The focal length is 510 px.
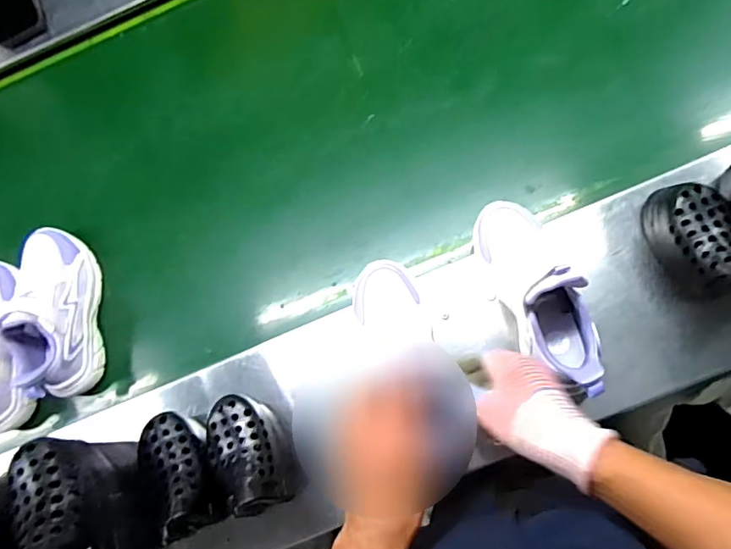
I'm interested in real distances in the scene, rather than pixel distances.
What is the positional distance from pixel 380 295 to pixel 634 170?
1.183ft

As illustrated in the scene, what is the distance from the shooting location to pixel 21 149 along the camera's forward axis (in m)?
0.775

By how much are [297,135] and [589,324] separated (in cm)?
45.4

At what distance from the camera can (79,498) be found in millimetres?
491

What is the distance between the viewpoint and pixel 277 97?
2.390ft

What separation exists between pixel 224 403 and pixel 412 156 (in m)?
0.402

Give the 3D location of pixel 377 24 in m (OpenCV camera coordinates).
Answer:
(0.019, -0.381, 0.767)

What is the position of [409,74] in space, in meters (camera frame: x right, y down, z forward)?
(0.063, -0.286, 0.718)

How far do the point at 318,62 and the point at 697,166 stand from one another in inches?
20.72

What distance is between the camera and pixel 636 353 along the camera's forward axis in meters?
0.585

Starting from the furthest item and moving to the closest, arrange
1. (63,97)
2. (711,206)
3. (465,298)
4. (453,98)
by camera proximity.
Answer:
(63,97) → (453,98) → (465,298) → (711,206)

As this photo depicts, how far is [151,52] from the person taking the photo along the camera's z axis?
2.505 ft

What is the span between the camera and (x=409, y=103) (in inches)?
27.89

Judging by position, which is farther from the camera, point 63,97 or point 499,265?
point 63,97

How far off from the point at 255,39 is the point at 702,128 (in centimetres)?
62.7

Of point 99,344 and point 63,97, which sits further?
point 63,97

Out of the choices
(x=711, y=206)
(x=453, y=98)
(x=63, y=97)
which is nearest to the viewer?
(x=711, y=206)

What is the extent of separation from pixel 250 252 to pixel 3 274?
0.341 meters

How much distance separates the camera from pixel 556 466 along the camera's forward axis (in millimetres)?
392

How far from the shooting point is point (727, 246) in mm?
493

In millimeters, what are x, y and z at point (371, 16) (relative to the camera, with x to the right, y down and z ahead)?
(10, -395, 772)

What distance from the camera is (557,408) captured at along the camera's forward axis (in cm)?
40.8
